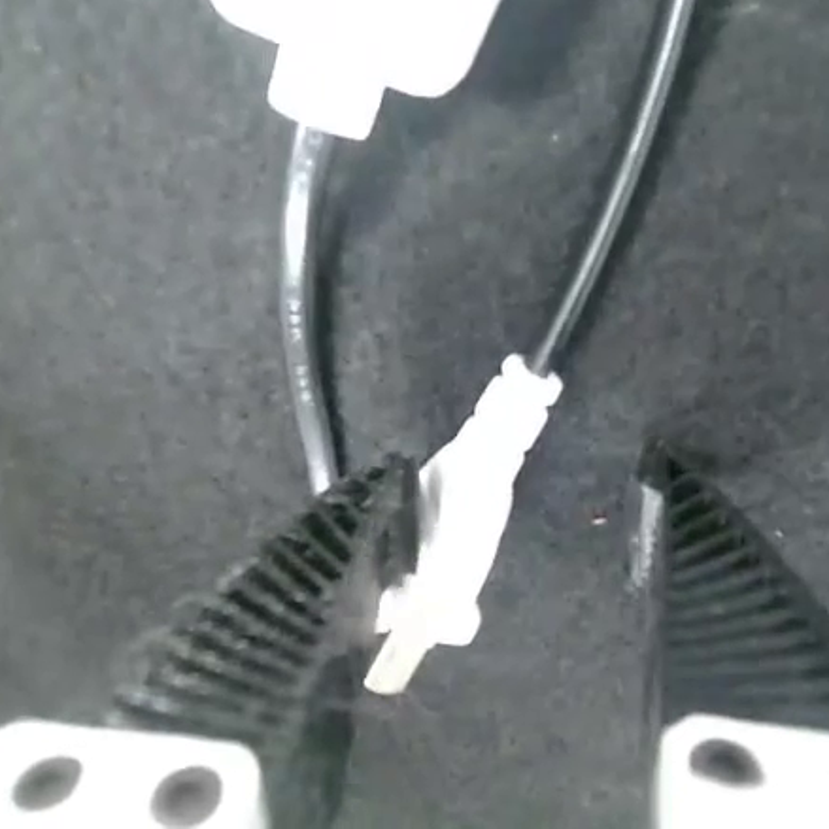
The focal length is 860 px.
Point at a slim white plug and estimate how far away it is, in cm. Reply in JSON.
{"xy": [459, 527], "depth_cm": 12.0}
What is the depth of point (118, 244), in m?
0.123
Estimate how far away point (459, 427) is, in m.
0.128
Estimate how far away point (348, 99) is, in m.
0.094
